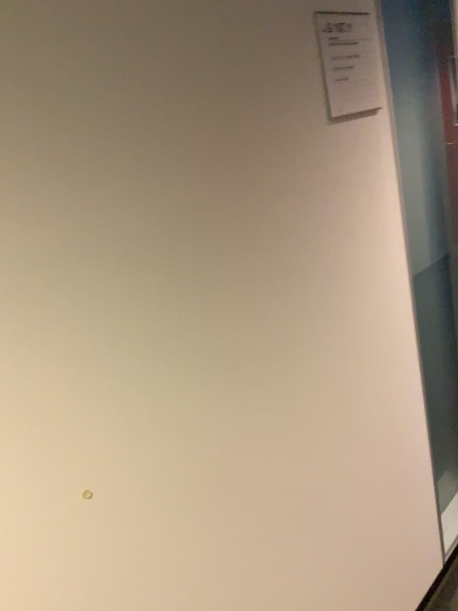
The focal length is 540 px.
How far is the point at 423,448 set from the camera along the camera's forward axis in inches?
62.8

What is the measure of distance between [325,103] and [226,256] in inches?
17.7

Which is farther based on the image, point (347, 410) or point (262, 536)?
point (347, 410)

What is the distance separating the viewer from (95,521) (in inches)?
31.5

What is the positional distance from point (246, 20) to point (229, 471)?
0.83m

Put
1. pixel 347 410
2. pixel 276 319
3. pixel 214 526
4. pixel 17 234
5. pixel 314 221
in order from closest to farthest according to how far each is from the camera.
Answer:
pixel 17 234 → pixel 214 526 → pixel 276 319 → pixel 314 221 → pixel 347 410

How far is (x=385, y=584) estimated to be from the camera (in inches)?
58.4

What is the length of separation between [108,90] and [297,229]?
1.59ft

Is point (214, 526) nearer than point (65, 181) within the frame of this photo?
No

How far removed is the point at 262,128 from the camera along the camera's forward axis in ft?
3.34

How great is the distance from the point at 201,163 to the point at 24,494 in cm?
58

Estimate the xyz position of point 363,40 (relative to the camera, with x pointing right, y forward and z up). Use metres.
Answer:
(0.31, 1.23, 0.61)

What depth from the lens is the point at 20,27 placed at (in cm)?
68

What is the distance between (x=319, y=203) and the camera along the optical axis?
1164 millimetres

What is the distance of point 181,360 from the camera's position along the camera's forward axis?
0.91 m

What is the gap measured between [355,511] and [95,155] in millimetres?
1057

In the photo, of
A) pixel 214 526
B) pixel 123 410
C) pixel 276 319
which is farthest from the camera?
pixel 276 319

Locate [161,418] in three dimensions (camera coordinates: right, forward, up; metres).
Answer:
(-0.11, 0.88, -0.19)

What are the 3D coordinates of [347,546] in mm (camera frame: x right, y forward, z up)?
(293, 1326, -595)

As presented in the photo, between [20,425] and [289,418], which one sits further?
[289,418]

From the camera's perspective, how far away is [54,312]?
739 millimetres

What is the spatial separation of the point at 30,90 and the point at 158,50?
24cm

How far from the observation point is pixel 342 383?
1265 mm
